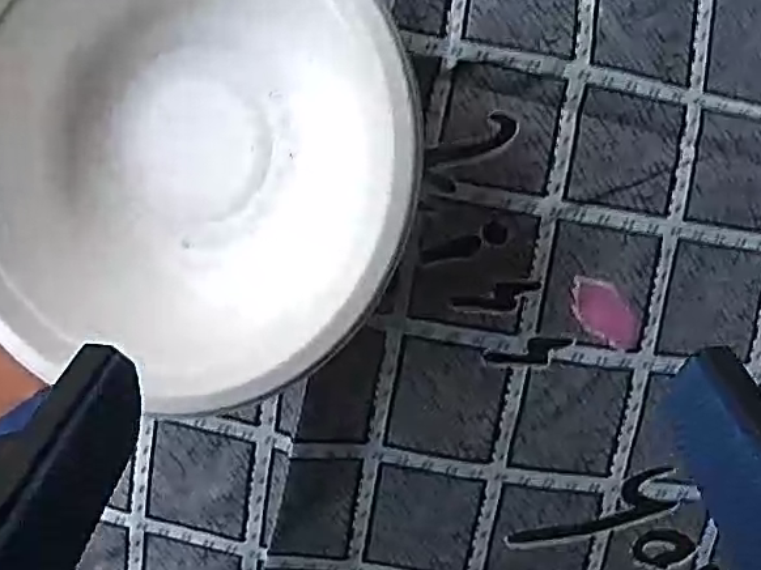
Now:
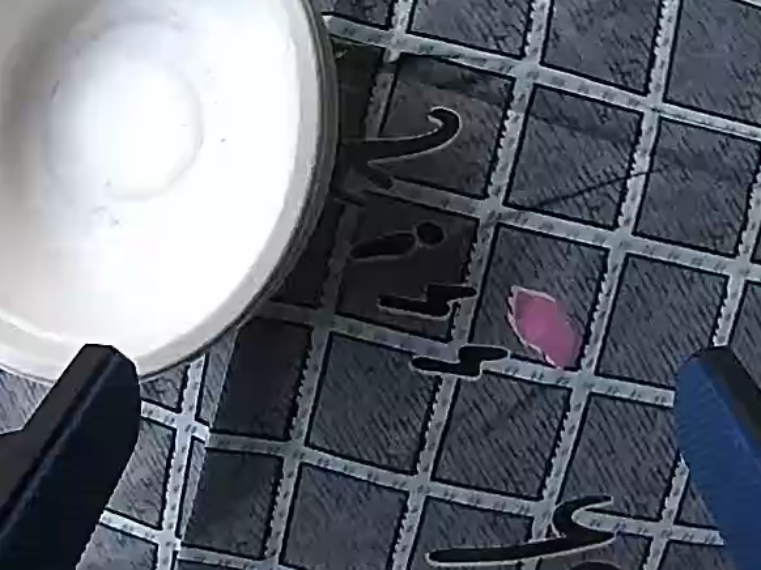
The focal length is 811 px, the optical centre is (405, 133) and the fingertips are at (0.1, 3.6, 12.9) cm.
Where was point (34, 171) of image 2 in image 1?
[98, 198]
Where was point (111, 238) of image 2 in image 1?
[185, 261]
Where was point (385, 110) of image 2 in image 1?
[444, 117]
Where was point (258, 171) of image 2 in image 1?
[336, 187]
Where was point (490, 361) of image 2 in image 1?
[557, 349]
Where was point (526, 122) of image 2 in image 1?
[579, 120]
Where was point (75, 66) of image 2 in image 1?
[134, 90]
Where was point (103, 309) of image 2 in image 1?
[183, 332]
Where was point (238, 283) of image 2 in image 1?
[320, 297]
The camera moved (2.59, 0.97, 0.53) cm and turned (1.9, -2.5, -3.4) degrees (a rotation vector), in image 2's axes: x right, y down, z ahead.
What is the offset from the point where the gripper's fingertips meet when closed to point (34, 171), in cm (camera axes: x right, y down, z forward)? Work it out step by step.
Same point in image 1: (98, 198)
Lens distortion: too large to triangulate
Depth by eye ~ 20.3 cm
Right of the camera ~ -10.0 cm
Down from the camera ~ 1.0 cm
Offset = (right, down, depth) - fingertips = (-10.0, 1.0, 20.3) - (0.1, 3.6, 12.9) = (-10.1, -2.6, 7.4) cm
Would the fingertips close on that exact spot? no
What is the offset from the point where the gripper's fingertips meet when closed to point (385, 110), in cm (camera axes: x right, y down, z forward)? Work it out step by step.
Same point in image 1: (444, 117)
Lens distortion: small
Without the rotation = (444, 117) rotated by (-1.9, 2.5, 3.4) degrees = (480, 147)
Shift in x = 480 - 385 = 95 px
Pixels from centre = 480 - 405 = 75 px
Depth = (focal length * move right - pixels from centre * move ahead) / shift = (811 * 2.59 - 75 * 0.53) / 95 = (2100.49 - 39.75) / 95 = 2060.74 / 95 = 21.7 cm
Right of the camera = (x - centre x) * depth / focal length = (385 - 405) * 21.7 / 811 = -0.5 cm
Down from the camera = (y - centre y) * depth / focal length = (110 - 133) * 21.7 / 811 = -0.6 cm
Offset = (right, down, depth) - fingertips = (-0.5, -0.6, 21.7) - (0.1, 3.6, 12.9) = (-0.6, -4.2, 8.8) cm
Would the fingertips close on that exact spot? no
